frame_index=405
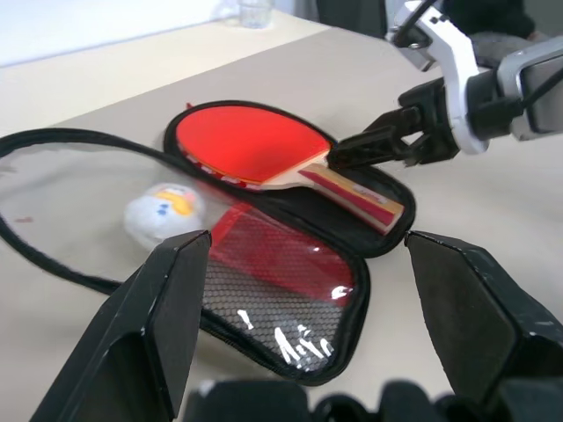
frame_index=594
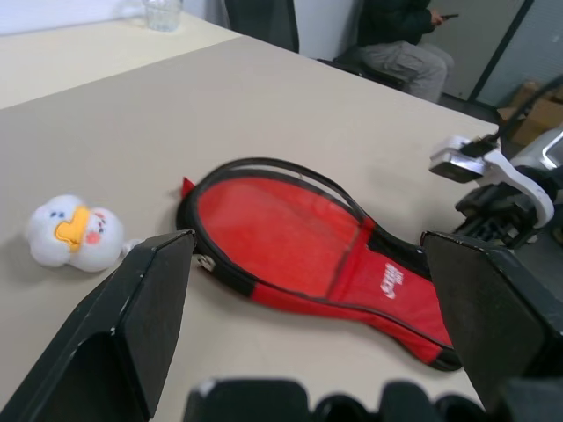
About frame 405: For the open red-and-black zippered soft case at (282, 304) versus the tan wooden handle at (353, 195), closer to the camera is the open red-and-black zippered soft case.
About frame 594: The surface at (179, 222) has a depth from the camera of 27.8 centimetres.
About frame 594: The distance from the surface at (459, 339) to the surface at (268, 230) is 21.8 centimetres.
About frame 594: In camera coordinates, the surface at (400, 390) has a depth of 5.4 centimetres.
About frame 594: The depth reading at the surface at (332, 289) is 26.3 centimetres.
